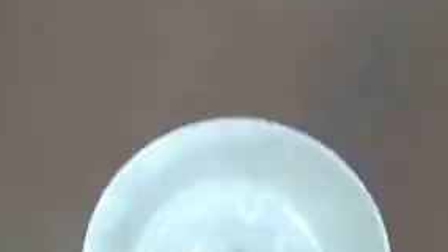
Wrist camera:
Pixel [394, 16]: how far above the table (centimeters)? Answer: 0.0 cm
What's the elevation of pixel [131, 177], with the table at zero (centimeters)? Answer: 4.3 cm
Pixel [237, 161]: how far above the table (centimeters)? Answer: 3.3 cm
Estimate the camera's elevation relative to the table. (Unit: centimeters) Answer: 27.4 cm
